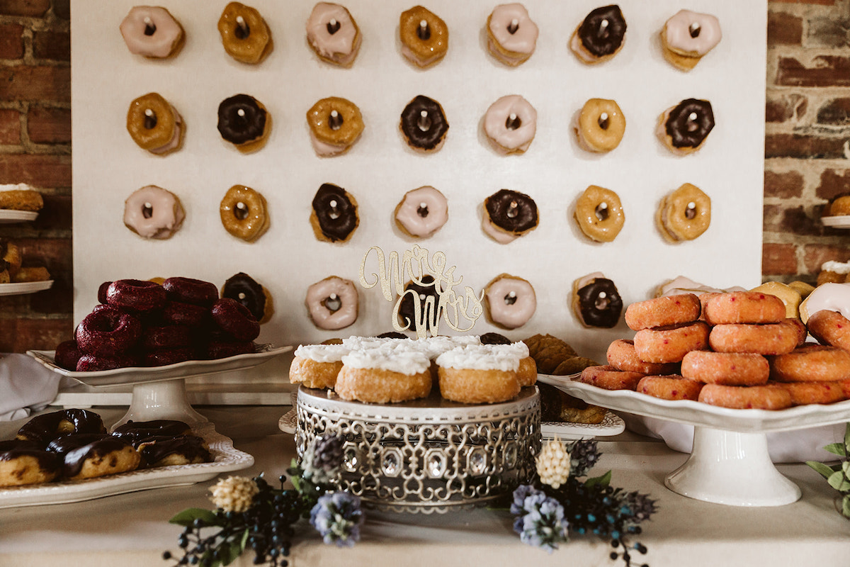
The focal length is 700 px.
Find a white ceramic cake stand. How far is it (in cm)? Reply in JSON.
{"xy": [161, 383], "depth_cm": 86.3}
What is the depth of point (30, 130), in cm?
107.9
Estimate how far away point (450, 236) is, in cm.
106.7
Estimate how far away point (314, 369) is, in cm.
67.6
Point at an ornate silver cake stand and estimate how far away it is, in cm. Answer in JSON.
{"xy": [426, 448], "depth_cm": 61.7}
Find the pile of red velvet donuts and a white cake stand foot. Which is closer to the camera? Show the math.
Pile of red velvet donuts: pixel (157, 327), depth: about 82.2 cm
White cake stand foot: pixel (732, 471), depth: about 66.6 cm
Compare the depths: 66.6 < 82.2
Closer to the camera: white cake stand foot
